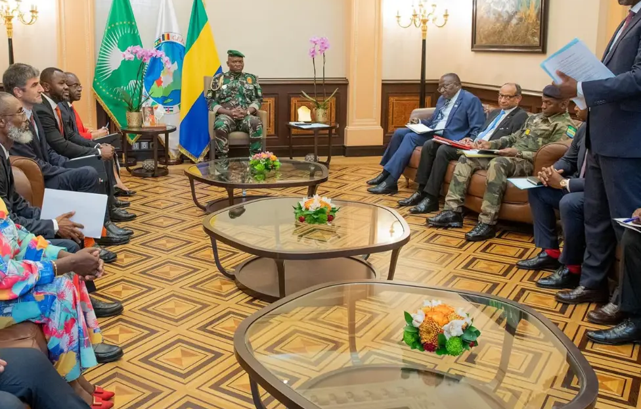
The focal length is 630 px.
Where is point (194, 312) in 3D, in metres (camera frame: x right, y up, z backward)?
(-0.69, -0.58, -3.42)

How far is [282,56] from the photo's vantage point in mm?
7796

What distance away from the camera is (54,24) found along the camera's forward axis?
690 centimetres

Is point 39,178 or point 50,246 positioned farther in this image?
point 39,178

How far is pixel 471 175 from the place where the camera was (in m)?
5.18

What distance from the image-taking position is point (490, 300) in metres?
2.62

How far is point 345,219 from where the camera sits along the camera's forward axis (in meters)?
3.84

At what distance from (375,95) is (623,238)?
5116 mm

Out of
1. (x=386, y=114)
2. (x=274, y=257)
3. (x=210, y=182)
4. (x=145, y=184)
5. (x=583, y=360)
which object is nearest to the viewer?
(x=583, y=360)

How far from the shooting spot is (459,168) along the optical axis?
5.20 m

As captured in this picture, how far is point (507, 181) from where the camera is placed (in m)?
4.86

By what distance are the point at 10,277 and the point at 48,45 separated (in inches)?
223

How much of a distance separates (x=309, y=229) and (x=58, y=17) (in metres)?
4.86

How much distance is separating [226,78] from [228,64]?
0.51 feet

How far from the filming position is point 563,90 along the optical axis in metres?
3.26

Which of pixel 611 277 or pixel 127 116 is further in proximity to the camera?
pixel 127 116

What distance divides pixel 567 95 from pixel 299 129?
479 centimetres

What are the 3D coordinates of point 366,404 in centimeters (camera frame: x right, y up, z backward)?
(14, -61, -200)

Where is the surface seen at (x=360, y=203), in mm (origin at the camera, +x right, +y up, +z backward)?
(257, 9, -4161)

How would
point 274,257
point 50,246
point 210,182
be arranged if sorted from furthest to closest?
1. point 210,182
2. point 274,257
3. point 50,246

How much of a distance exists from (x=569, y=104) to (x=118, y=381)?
12.6ft

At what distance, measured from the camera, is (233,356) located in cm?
295

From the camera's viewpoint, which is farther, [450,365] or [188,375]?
[188,375]
